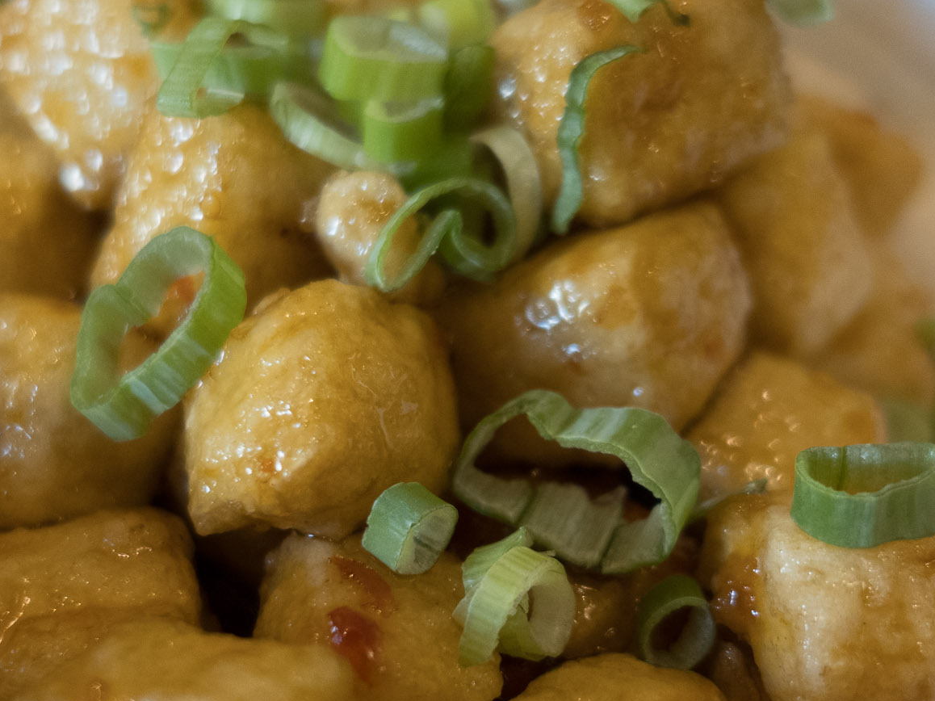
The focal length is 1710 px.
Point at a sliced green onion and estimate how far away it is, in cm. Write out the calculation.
Pixel: (600, 438)
Edge pixels: (461, 443), (697, 497)
Size in the image = sqrt((697 - 461)^2 + (497 - 443)^2) = 242 px
Actual size: about 2.0 cm
Distance = focal length * actual size / size in the image = 1710 * 2.0 / 242 = 14.1 cm
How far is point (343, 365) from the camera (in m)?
0.137
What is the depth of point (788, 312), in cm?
16.3
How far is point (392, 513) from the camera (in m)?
0.136
